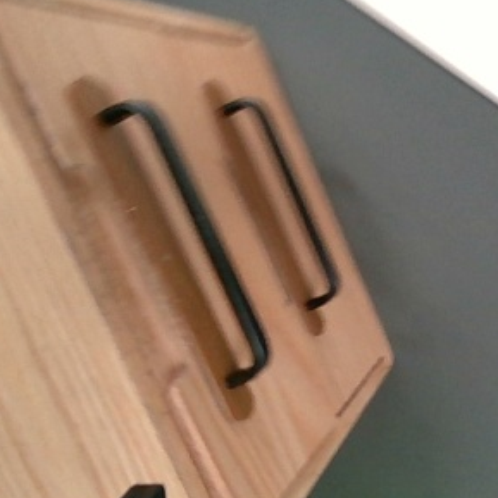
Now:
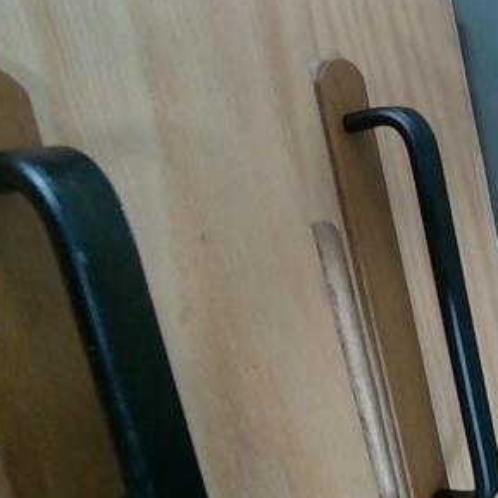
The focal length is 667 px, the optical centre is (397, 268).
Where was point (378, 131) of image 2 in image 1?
[241, 113]
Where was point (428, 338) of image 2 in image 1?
[288, 223]
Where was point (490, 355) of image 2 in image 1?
[329, 245]
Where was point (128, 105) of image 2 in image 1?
[139, 97]
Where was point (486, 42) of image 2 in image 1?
[291, 67]
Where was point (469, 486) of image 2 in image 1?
[328, 303]
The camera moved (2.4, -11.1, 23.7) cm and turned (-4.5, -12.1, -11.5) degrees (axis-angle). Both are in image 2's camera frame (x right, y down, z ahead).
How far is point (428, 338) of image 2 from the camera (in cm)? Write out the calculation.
Same point in image 1: (288, 223)
Lens distortion: small
Without the rotation = (288, 223) rotated by (4.5, 12.1, 11.5) degrees = (445, 164)
Disparity in y = 164 - 338 = -174 px
Pixels from centre = 164 - 268 = -104 px
Depth = (focal length × move down - pixels from centre × move ahead) / disparity = (667 × (-11.1) - (-104) × 23.7) / (-174) = (-7403.7 - (-2464.8)) / (-174) = -4938.9 / (-174) = 28.4 cm
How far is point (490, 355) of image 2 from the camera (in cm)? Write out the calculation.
Same point in image 1: (329, 245)
Lens distortion: small
Without the rotation = (329, 245) rotated by (4.5, 12.1, 11.5) degrees = (481, 193)
Disparity in y = 193 - 355 = -162 px
Pixels from centre = 193 - 268 = -75 px
Depth = (focal length × move down - pixels from centre × move ahead) / disparity = (667 × (-11.1) - (-75) × 23.7) / (-162) = (-7403.7 - (-1777.5)) / (-162) = -5626.2 / (-162) = 34.7 cm
